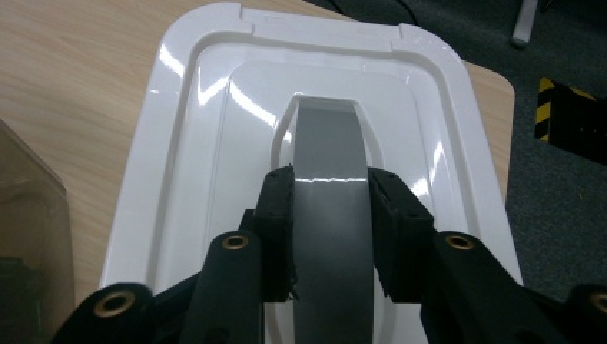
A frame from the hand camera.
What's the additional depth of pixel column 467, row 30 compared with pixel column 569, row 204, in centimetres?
about 37.3cm

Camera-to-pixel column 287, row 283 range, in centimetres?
about 7.5cm

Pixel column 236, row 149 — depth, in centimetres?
about 14.0cm

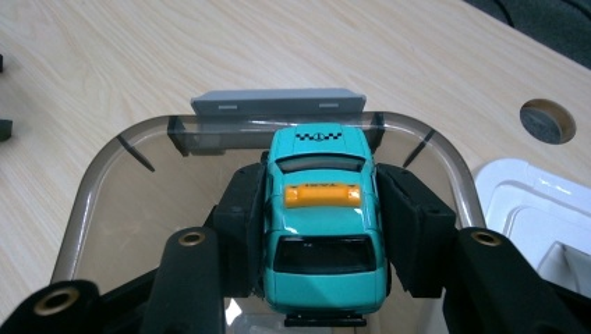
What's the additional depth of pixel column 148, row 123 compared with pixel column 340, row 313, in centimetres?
about 5.8cm

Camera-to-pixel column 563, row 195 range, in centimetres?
about 24.6cm

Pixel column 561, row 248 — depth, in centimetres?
about 23.2cm

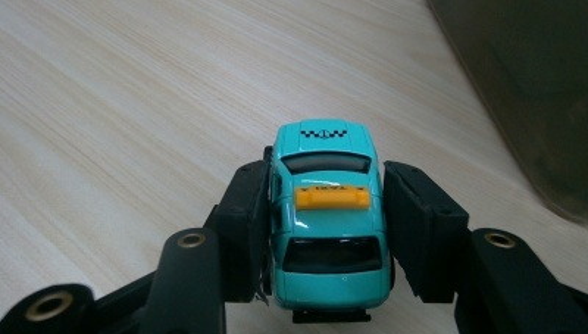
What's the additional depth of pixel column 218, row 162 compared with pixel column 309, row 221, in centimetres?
about 7.7cm

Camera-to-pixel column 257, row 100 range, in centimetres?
about 17.8cm

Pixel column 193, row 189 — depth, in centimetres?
about 15.4cm

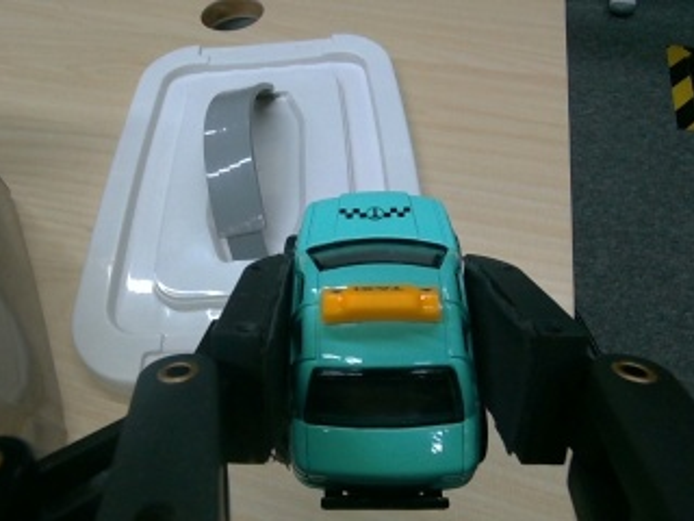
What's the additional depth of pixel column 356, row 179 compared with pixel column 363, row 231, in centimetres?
about 16.1cm

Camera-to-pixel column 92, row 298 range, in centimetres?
about 21.8cm

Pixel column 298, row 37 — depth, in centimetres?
about 34.6cm

